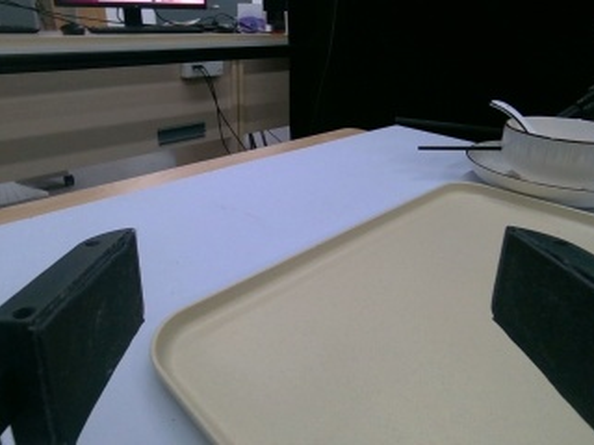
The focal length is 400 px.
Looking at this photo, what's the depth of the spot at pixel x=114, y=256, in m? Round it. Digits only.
0.08
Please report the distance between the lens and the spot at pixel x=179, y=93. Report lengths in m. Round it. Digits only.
1.44
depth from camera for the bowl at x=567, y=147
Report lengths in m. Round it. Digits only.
0.39
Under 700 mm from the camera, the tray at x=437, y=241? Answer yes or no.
yes
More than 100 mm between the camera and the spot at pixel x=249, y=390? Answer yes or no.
yes
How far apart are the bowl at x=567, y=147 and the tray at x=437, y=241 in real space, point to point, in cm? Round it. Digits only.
16
